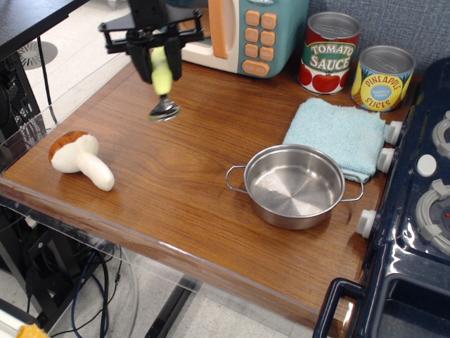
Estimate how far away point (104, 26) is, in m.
0.423
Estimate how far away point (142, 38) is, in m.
0.435
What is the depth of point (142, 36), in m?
0.437
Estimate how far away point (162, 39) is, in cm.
43.4
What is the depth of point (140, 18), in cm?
40.9
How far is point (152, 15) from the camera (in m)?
0.407
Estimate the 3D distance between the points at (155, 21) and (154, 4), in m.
0.017
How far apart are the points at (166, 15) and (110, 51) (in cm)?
6.9
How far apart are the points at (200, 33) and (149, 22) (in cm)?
5.3
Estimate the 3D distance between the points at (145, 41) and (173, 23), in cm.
3.7
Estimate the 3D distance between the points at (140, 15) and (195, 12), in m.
0.054
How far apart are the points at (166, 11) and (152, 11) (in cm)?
2.9
